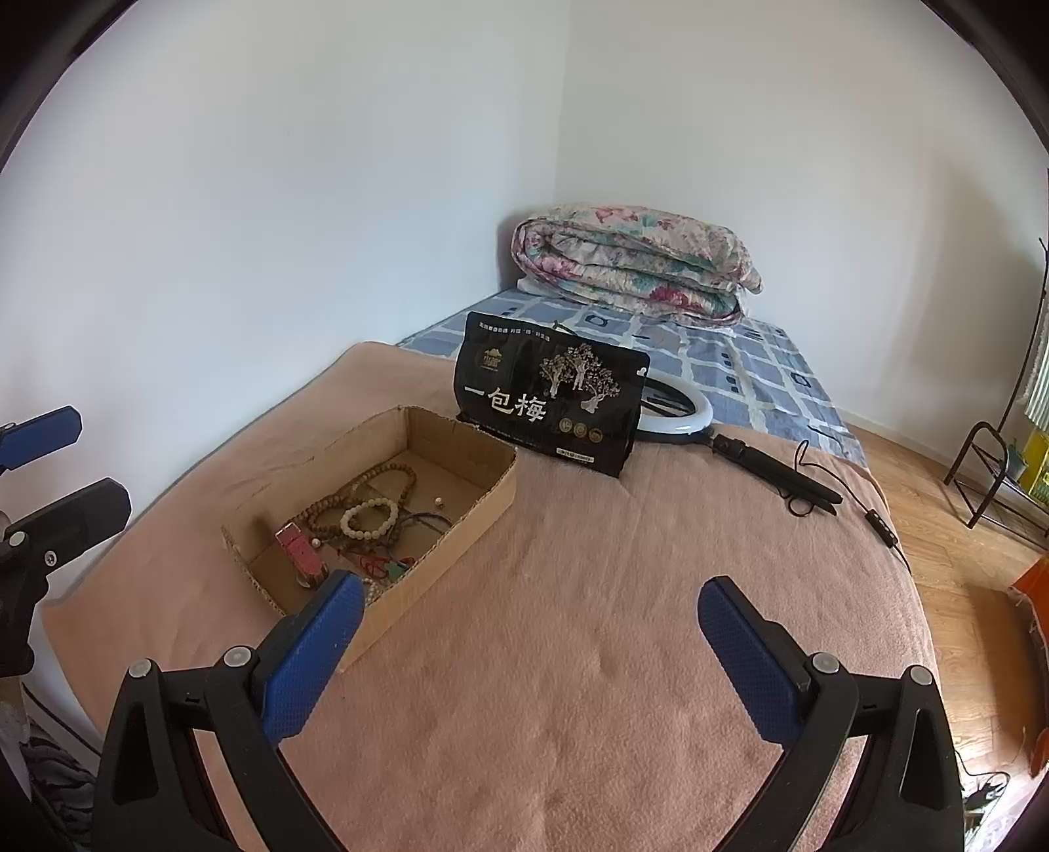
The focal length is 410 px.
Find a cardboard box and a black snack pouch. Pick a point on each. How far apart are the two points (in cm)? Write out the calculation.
Cardboard box: at (460, 465), depth ≈ 44.6 cm
Black snack pouch: at (551, 392), depth ≈ 47.7 cm
Gap in the image plane ≈ 13.5 cm
Depth gap = 47.7 - 44.6 = 3.1 cm
Total distance = sqrt(gap in the image plane^2 + depth gap^2) = sqrt(13.5^2 + 3.1^2) = 13.9 cm
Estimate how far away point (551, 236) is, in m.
1.062
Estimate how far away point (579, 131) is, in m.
1.208
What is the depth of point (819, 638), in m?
0.290
